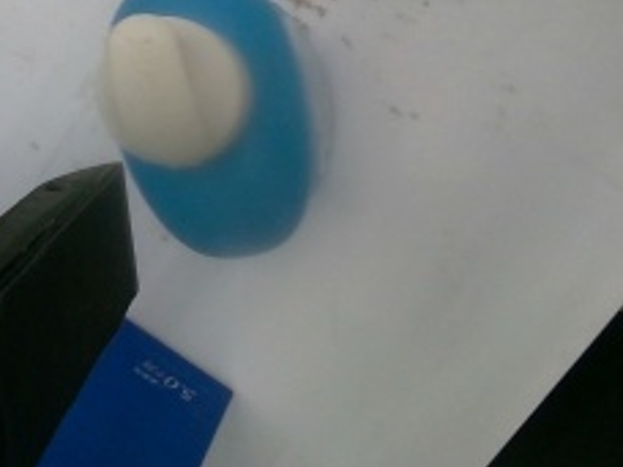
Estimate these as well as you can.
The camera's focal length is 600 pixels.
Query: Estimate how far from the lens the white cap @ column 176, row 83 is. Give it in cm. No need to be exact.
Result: 12 cm
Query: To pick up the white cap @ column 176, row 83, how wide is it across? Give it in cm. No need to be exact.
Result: 3 cm
